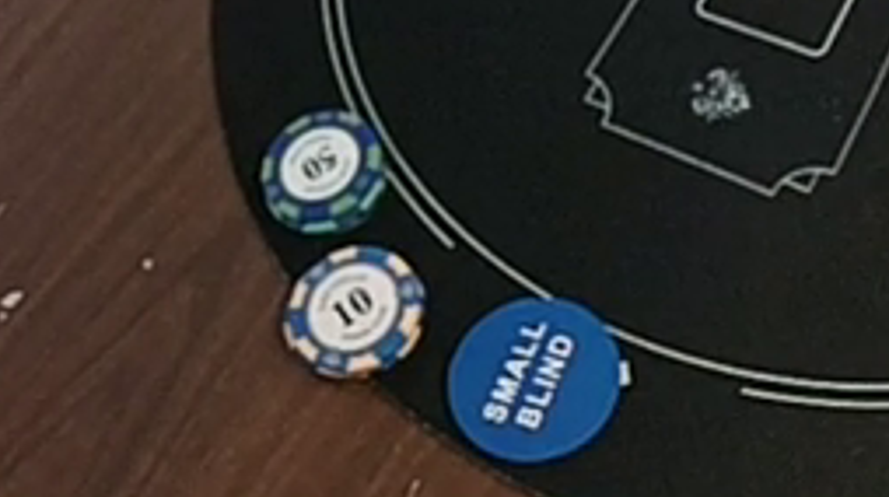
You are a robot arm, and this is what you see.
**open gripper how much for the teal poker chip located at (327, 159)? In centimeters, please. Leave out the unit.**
4.1

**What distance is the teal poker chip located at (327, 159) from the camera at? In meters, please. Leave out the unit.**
0.375

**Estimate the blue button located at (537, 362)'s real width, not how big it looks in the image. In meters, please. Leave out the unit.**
0.047

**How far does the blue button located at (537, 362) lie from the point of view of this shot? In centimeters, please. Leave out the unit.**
31.8

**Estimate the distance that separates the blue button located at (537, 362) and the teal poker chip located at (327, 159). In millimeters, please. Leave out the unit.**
97

